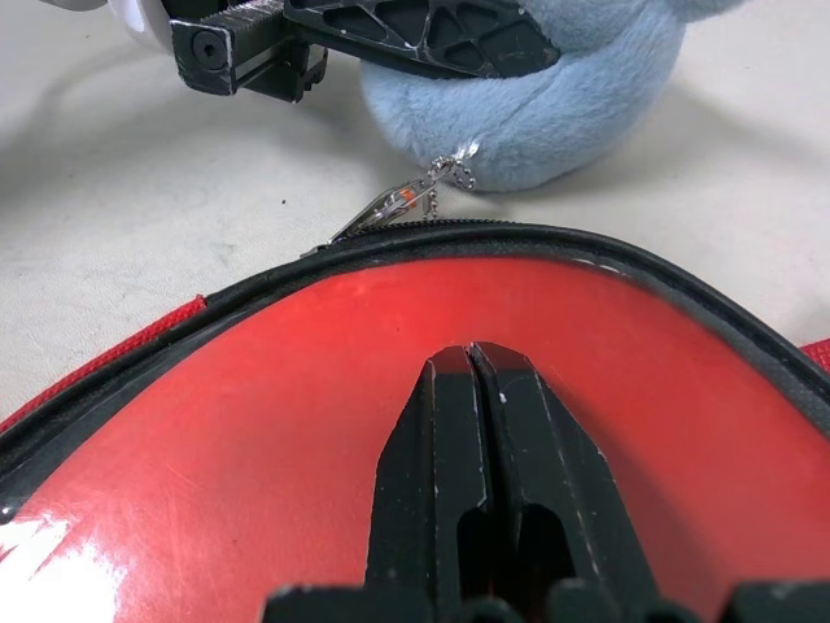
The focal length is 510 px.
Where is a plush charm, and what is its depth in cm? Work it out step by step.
Pixel: (532, 129)
Opposite edges: (396, 147), (683, 32)
Size in the image = sqrt((683 - 396)**2 + (147 - 32)**2) = 309 px
Physical size ~ 7.5 cm
Depth = focal length * physical size / size in the image = 510 * 7.5 / 309 = 12.4 cm
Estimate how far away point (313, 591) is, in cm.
5.2
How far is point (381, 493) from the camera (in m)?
0.064
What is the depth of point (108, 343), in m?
0.141
